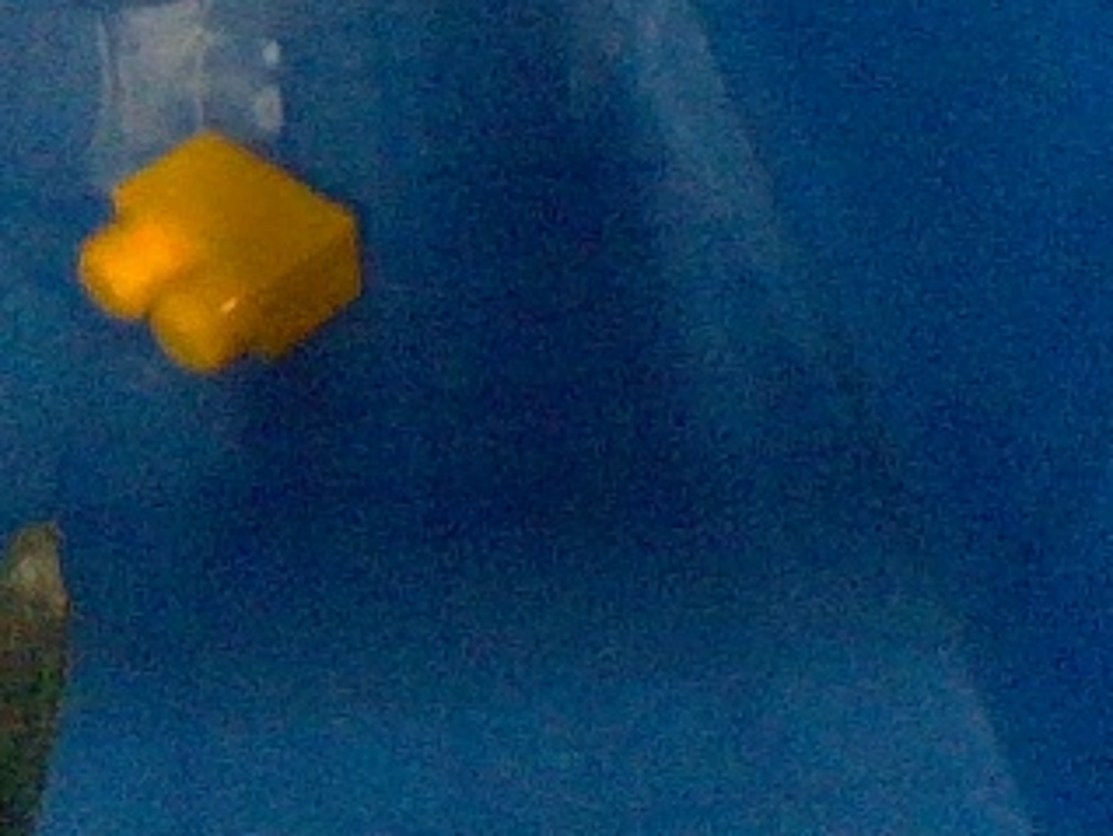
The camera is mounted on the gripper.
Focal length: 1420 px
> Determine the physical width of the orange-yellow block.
The orange-yellow block measures 2.8 in across.
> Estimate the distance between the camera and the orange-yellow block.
The orange-yellow block has a depth from the camera of 15.4 in.
